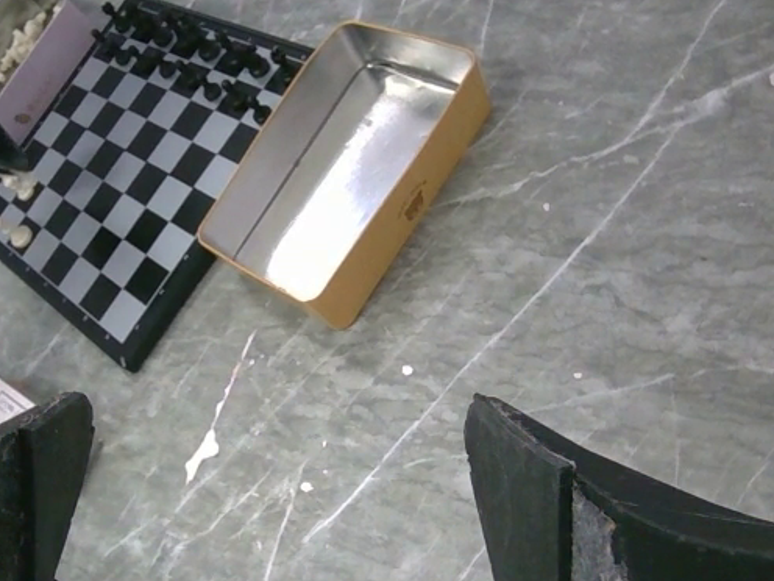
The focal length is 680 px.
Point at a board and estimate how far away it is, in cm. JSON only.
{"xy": [136, 147], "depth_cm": 57.4}
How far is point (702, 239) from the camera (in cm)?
36.5
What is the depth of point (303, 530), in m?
0.409
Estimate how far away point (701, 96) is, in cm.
39.3
